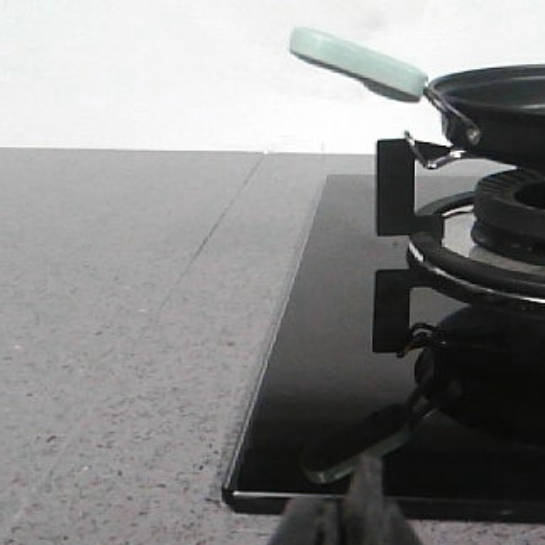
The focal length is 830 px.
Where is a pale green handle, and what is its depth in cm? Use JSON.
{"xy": [354, 63], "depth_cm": 36.6}
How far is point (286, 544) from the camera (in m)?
0.108
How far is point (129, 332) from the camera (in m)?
0.369
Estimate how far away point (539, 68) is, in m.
0.489
